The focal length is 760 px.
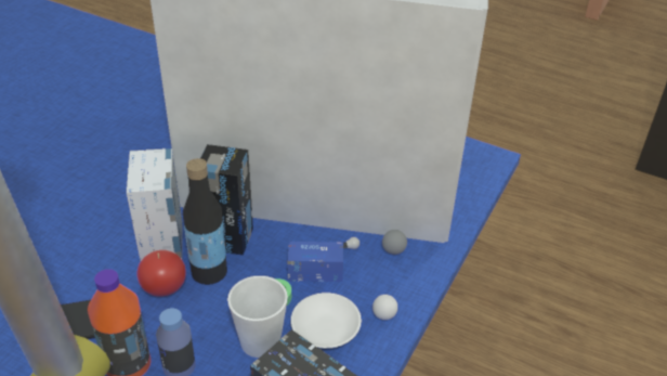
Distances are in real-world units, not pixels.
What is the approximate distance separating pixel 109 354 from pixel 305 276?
33.8 centimetres

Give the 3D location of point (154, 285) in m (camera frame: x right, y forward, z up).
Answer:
(-0.280, 1.207, -0.153)

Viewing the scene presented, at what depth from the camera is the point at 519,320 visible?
7.819ft

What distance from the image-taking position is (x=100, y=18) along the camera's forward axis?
1.93 meters

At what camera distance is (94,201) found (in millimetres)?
1420

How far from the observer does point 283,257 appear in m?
1.32

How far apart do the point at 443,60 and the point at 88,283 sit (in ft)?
2.22

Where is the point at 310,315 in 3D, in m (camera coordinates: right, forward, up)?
(-0.037, 1.214, -0.204)

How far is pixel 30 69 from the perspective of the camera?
1748 millimetres

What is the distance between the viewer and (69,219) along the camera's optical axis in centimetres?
138.2

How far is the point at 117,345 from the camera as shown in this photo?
42.04 inches

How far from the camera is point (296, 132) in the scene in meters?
1.25

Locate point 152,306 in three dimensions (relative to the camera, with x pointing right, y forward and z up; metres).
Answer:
(-0.290, 1.233, -0.189)

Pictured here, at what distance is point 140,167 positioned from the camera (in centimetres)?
123.8
